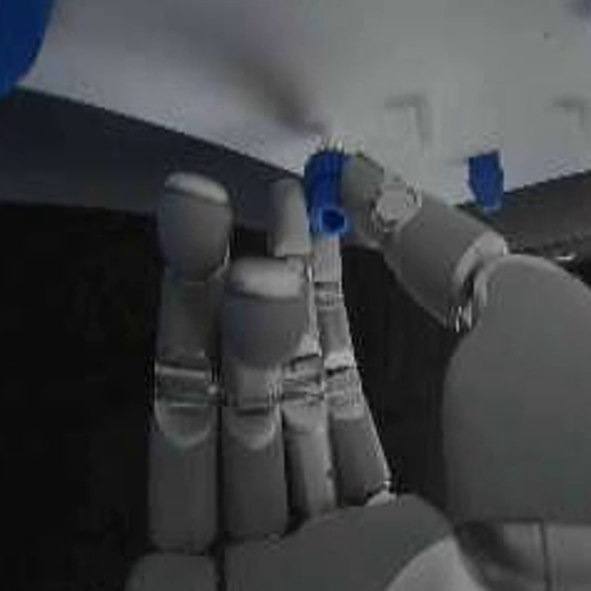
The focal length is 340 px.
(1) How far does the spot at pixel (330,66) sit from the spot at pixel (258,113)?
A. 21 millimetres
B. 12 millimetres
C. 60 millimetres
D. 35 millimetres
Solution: D
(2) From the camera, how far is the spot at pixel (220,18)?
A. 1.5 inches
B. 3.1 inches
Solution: B
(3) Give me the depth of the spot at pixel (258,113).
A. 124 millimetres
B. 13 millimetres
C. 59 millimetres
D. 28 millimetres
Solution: A
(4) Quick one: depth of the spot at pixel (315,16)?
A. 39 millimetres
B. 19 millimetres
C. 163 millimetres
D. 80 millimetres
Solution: D
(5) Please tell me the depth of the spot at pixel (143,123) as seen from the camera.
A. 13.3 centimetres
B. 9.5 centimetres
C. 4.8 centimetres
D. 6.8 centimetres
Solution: A
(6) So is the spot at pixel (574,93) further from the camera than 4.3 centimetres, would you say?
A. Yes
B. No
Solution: A
